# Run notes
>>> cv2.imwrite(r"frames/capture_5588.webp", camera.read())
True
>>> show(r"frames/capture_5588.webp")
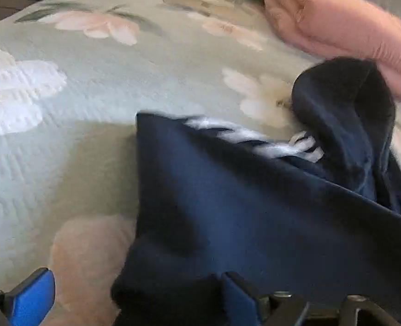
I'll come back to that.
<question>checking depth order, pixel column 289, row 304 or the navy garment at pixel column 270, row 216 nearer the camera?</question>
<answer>Pixel column 289, row 304, I think.</answer>
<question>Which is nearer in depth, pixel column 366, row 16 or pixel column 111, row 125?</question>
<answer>Pixel column 111, row 125 is closer.</answer>
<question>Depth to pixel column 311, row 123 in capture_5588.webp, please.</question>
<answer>Around 16.0 in.</answer>
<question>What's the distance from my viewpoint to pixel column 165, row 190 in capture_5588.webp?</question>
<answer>Its depth is about 8.4 in.</answer>
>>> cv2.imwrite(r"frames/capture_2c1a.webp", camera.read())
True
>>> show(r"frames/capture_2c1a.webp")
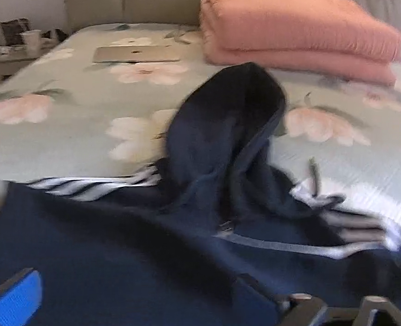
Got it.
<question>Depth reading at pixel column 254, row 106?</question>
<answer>It's 22.3 in away.</answer>
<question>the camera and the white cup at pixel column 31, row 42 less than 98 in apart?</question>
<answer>Yes.</answer>
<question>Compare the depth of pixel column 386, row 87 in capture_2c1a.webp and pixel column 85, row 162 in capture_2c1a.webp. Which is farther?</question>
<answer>Pixel column 386, row 87 in capture_2c1a.webp, I'd say.</answer>
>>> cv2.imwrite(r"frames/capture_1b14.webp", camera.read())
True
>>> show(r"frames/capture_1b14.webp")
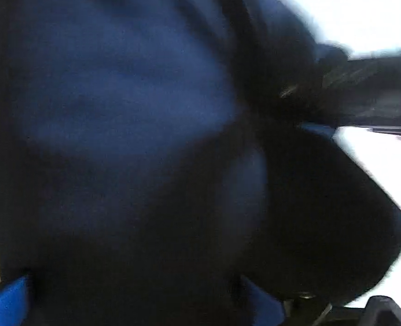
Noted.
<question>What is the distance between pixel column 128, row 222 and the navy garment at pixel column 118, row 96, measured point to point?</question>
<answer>Approximately 2.0 in.</answer>
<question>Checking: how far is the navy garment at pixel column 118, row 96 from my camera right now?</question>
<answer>Roughly 5.3 in from the viewpoint.</answer>
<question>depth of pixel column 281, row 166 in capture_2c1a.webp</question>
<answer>It's 19.7 in away.</answer>
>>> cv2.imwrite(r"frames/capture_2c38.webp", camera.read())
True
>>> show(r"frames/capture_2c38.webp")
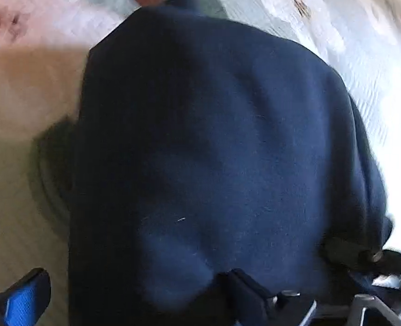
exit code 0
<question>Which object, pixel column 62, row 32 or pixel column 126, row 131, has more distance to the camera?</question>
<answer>The farther one is pixel column 62, row 32.</answer>
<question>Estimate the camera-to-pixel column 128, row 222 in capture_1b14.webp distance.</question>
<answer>It's about 4.9 in away.</answer>
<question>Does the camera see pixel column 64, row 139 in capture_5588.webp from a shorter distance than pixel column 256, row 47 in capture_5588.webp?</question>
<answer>Yes.</answer>
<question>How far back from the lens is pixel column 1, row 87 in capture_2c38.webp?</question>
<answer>Close to 7.7 in.</answer>
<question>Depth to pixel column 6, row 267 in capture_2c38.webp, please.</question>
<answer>6.5 in or so.</answer>
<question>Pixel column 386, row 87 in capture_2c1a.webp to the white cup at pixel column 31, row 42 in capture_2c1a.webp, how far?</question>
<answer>approx 54.9 in</answer>
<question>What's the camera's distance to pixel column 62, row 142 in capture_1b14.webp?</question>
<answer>Its depth is about 4.8 in.</answer>
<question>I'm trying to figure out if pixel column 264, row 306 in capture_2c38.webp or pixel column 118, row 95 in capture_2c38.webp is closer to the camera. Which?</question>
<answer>Pixel column 264, row 306 in capture_2c38.webp is closer to the camera.</answer>
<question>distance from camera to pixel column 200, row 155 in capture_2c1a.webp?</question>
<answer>17.4 in.</answer>
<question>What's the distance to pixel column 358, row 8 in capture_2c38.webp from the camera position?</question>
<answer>About 25.9 in from the camera.</answer>
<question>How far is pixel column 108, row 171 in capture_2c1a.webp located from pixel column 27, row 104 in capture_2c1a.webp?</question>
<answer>Around 13.1 in.</answer>
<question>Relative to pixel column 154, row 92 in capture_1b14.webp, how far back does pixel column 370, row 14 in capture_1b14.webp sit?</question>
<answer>Around 13.0 in, I think.</answer>
